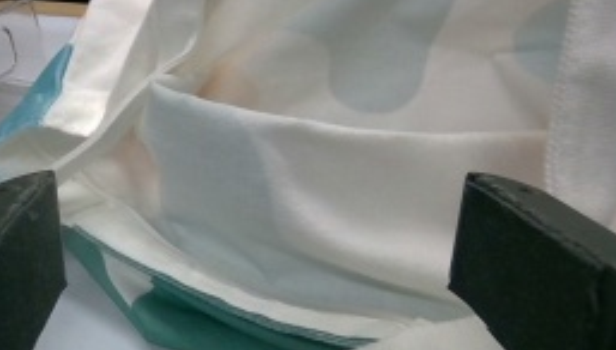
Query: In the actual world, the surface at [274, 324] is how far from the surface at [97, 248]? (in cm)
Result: 9.8 cm
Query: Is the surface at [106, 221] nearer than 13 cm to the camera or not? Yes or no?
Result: no
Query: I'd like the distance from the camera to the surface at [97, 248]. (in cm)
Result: 22.4 cm
